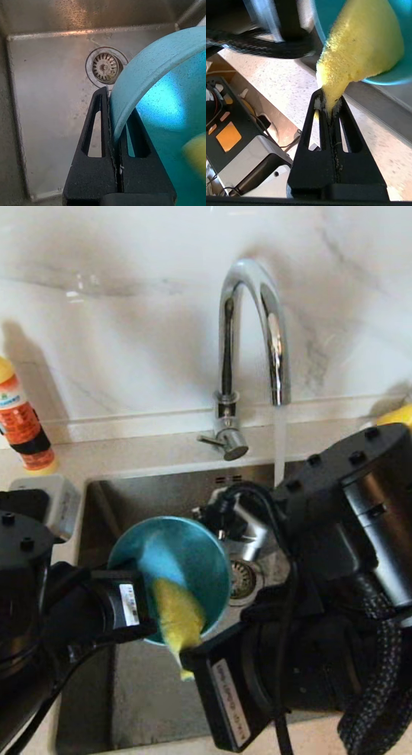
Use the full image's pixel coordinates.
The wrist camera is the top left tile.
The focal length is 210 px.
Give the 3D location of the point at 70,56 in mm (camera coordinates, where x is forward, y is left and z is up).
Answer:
(479, 75, 108)

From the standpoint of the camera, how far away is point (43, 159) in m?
0.426

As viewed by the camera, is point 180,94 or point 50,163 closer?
point 180,94

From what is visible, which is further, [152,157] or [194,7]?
[194,7]

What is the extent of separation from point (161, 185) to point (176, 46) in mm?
57

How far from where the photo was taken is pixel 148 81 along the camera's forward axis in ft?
0.278

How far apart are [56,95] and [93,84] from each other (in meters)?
0.093

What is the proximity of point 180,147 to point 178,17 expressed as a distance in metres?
0.454

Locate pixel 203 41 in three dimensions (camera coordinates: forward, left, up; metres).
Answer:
(0.084, -0.039, 0.024)

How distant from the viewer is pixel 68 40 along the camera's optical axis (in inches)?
18.73

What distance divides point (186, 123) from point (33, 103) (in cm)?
35.9

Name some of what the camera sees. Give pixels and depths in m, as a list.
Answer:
- drain strainer (105, 66): 0.507 m

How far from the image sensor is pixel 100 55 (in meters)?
0.502

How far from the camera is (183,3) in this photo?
483 mm

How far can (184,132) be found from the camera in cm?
16.4

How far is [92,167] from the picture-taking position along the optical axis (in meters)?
0.079

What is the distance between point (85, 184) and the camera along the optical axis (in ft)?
0.238
